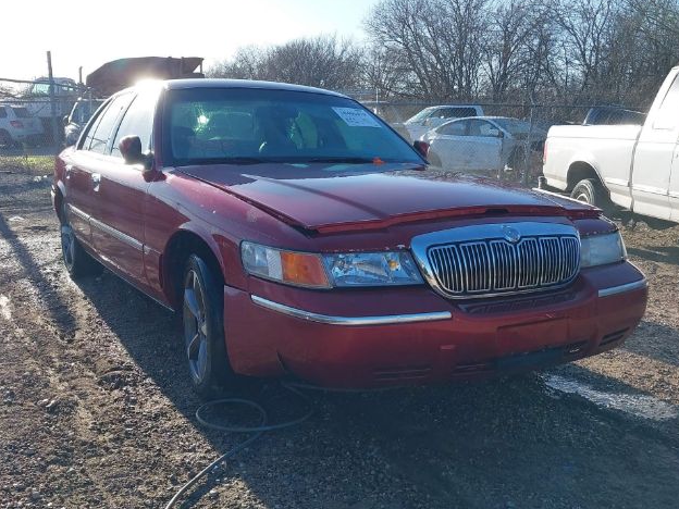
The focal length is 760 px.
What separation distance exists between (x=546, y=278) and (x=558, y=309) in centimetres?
16

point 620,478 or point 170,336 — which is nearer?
point 620,478

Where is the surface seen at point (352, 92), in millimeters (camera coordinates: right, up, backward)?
(373, 4889, -23082)

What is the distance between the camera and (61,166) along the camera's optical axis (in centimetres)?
666

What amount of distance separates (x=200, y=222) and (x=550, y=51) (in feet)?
108

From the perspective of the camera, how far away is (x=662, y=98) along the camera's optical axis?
7.96m

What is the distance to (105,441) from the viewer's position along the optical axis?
339 centimetres

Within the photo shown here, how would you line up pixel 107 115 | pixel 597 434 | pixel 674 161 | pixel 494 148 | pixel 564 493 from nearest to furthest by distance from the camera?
1. pixel 564 493
2. pixel 597 434
3. pixel 107 115
4. pixel 674 161
5. pixel 494 148

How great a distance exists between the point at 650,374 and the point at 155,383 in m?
2.82

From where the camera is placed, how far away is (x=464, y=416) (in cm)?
367

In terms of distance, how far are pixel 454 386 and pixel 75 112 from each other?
17267 millimetres

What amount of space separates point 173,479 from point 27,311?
3.07 m

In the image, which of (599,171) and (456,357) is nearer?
(456,357)

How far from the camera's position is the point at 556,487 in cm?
300

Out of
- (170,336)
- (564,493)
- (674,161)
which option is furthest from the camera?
(674,161)

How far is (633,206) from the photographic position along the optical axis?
8.06 meters

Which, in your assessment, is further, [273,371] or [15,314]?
[15,314]

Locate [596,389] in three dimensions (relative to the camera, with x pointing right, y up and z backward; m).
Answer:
(1.39, -0.74, -4.11)

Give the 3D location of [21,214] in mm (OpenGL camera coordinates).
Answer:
(-4634, 578, -10898)

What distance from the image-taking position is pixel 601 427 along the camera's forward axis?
360 cm

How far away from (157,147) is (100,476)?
2.07m

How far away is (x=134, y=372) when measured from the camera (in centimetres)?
430

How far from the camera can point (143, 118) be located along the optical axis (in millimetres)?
4911
